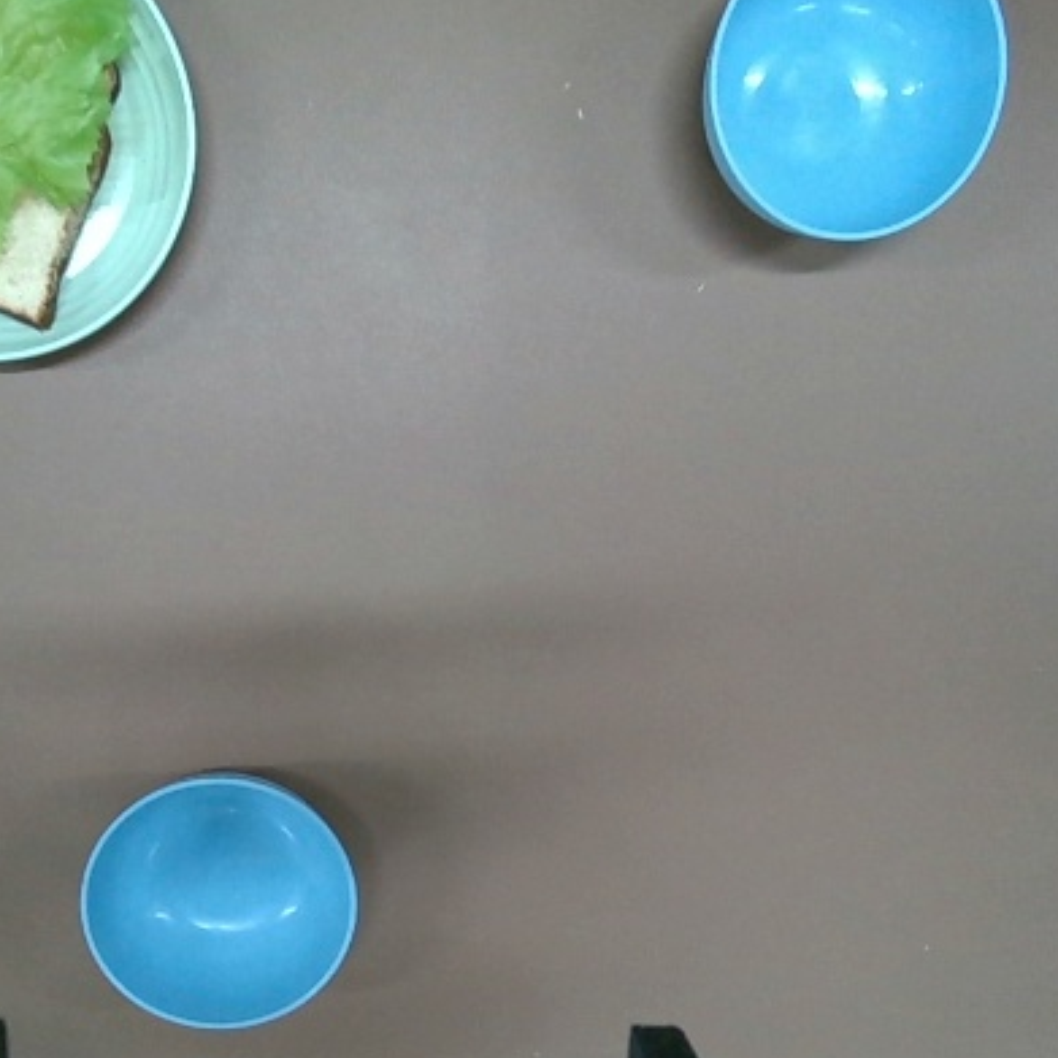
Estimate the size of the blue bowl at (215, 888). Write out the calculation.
Physical size ≈ 13.5 cm
Edge pixels: (82, 901), (355, 901)
Size in the image = 355 − 82 = 273 px
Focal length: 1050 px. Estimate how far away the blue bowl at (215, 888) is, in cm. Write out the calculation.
Depth = focal length × physical size ÷ size in the image = 1050 × 13.5 ÷ 273 = 51.9 cm
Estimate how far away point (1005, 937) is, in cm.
60.6
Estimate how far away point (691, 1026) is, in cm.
60.6
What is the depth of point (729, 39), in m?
0.47
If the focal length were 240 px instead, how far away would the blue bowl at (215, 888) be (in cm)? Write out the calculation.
Depth = focal length × physical size ÷ size in the image = 240 × 13.5 ÷ 273 = 11.9 cm
